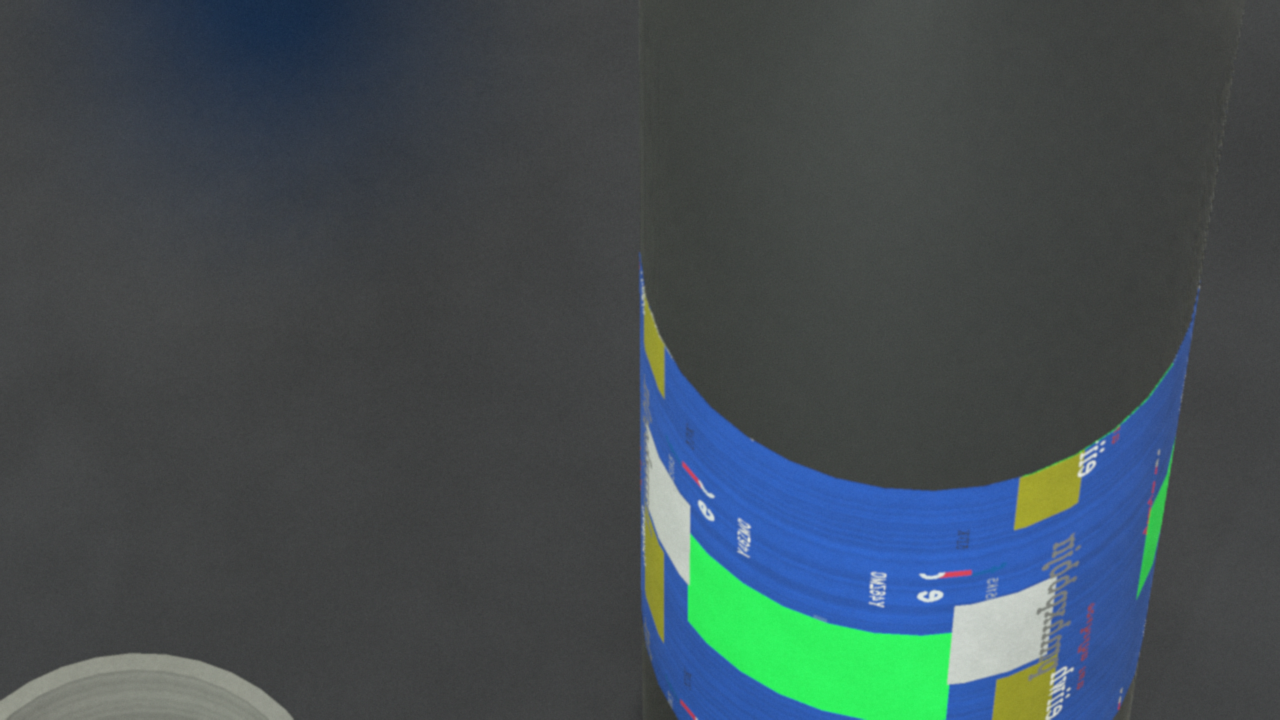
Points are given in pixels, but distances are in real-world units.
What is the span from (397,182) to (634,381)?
6.4 centimetres

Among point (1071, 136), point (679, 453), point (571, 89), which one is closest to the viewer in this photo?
point (1071, 136)

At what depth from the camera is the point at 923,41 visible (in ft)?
2.422

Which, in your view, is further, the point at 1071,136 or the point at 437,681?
the point at 437,681

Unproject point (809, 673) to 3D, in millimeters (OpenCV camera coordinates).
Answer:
(28, 51, 875)

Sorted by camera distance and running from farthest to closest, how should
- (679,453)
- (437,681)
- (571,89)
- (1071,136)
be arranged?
1. (571,89)
2. (437,681)
3. (679,453)
4. (1071,136)

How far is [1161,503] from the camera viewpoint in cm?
88.0

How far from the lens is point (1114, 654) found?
2.955 feet

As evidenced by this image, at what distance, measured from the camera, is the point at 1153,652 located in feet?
3.212

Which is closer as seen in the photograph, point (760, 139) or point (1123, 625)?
point (760, 139)

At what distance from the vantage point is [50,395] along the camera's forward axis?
1008 mm

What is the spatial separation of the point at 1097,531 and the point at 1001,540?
22 millimetres

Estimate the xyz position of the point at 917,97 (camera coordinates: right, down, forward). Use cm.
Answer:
(3.8, -3.6, 74.3)

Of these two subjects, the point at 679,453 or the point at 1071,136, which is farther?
the point at 679,453

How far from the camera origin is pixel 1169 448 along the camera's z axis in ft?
2.833

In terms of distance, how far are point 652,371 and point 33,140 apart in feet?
0.752

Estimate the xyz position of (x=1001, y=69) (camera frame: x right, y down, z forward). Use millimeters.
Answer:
(50, -40, 741)

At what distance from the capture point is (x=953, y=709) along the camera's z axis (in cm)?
88.0

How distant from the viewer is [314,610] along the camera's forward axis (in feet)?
3.229

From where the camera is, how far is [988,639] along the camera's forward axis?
0.862m

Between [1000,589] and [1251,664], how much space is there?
0.142 m

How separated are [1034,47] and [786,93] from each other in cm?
3.6
